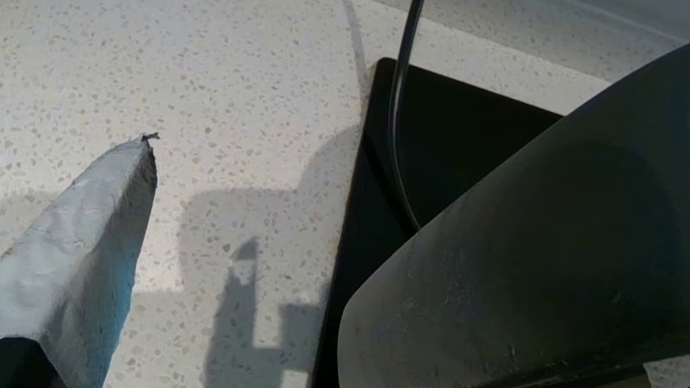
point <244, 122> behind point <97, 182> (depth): 24.6 centimetres
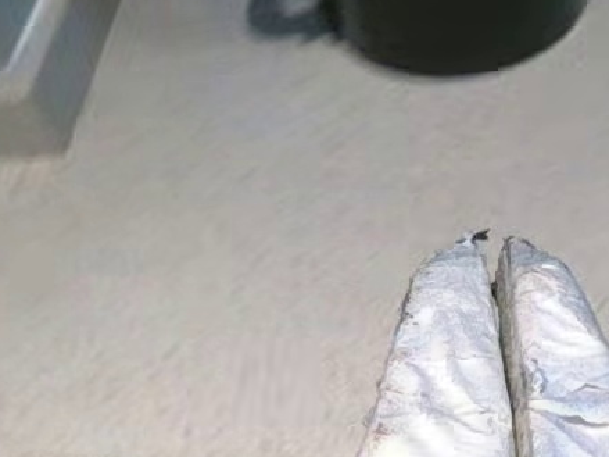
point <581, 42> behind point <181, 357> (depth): 7.1 centimetres
